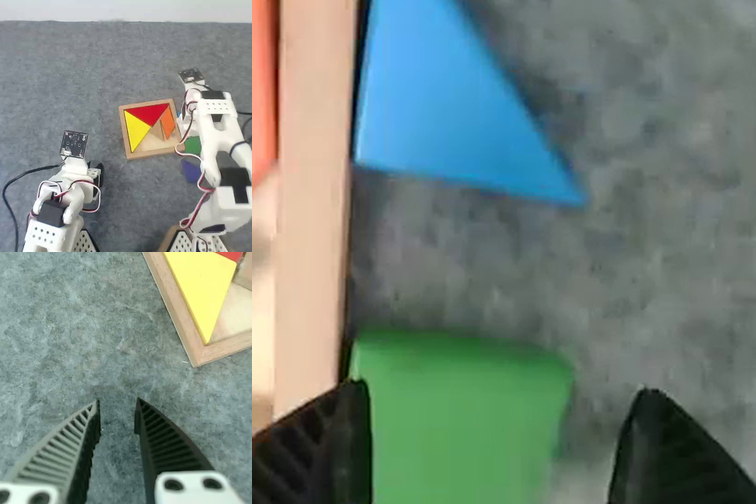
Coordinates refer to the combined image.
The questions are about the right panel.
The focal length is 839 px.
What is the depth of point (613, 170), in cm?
13.1
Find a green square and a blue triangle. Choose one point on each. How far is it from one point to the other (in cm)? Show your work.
Green square: pixel (458, 437), depth: about 13.9 cm
Blue triangle: pixel (439, 103), depth: about 12.1 cm
Gap in the image plane: about 5.2 cm
Depth gap = 13.9 - 12.1 = 1.8 cm
Total distance = sqrt(gap in the image plane^2 + depth gap^2) = sqrt(5.2^2 + 1.8^2) = 5.5 cm
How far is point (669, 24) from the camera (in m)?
0.12
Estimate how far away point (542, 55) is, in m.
0.12
